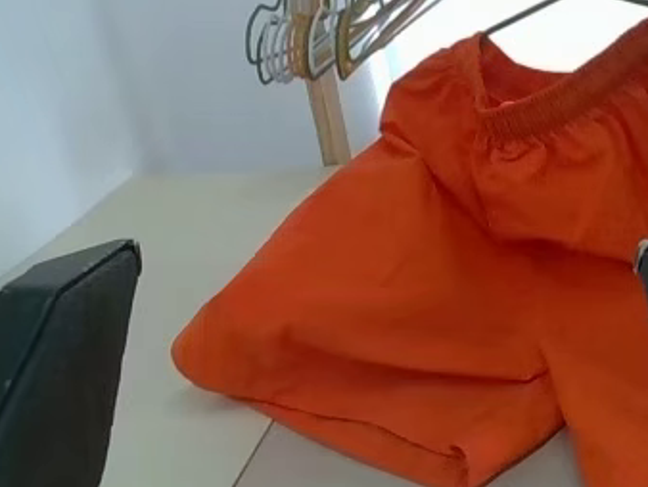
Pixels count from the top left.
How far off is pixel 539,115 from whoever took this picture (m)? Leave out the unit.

0.447

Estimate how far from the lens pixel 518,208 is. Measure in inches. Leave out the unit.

17.5

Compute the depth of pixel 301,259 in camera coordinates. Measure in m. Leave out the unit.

0.474

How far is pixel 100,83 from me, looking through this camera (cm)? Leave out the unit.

91.1

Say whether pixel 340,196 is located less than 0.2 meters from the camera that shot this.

no

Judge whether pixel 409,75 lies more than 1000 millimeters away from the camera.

no

